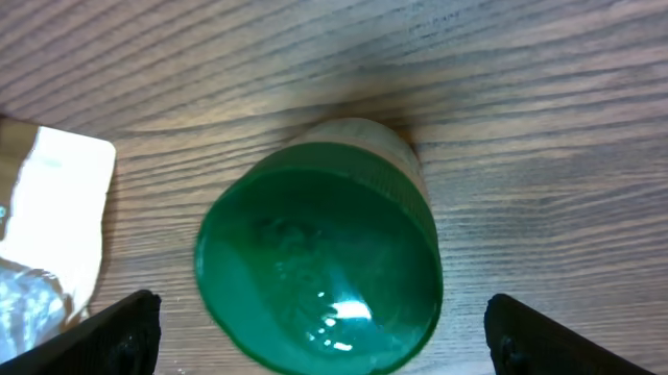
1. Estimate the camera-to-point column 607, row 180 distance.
About 143mm
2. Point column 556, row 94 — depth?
About 137mm
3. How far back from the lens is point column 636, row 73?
About 130mm
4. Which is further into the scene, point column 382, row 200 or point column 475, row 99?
Point column 475, row 99
